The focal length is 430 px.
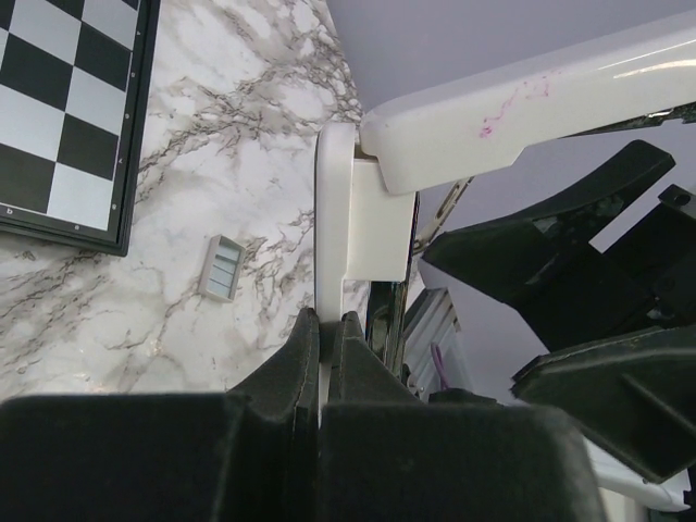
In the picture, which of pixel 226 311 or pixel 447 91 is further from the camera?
pixel 226 311

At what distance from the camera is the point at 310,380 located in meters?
0.09

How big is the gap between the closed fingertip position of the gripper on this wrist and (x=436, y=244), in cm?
6.1

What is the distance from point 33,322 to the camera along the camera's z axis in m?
0.26

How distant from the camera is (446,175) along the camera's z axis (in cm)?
11.0

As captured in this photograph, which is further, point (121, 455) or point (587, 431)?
point (587, 431)

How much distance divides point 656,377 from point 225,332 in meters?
0.32

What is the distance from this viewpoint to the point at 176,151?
363 mm

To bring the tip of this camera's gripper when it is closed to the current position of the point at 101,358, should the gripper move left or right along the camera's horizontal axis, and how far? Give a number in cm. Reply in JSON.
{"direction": "left", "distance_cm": 16.5}

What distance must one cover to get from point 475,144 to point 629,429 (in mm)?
113

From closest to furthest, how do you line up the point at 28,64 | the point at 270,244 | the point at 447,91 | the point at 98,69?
the point at 447,91 → the point at 28,64 → the point at 98,69 → the point at 270,244

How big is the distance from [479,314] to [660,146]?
0.37 m

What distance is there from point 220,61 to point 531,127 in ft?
1.30

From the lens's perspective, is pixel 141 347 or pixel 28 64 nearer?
pixel 28 64

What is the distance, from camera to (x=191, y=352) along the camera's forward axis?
0.35 meters

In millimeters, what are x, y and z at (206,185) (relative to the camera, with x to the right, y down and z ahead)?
(-131, -73, 383)

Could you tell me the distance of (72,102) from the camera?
27.8 centimetres

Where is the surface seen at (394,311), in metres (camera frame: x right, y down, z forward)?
(0.014, 0.015, 0.140)

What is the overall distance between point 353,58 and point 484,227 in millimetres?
565

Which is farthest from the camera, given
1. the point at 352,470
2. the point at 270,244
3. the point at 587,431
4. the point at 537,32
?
the point at 537,32

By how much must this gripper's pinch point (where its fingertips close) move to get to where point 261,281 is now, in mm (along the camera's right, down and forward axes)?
(-82, -4, 272)

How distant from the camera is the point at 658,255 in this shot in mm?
199

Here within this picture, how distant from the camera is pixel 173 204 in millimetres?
353

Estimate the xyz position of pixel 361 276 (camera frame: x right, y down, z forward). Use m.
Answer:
(0.003, 0.003, 0.128)

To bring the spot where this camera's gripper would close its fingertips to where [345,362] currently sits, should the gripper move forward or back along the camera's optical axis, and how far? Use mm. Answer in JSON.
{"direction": "back", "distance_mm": 54}

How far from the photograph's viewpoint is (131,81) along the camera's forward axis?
31.4cm

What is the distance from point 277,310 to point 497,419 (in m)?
0.41
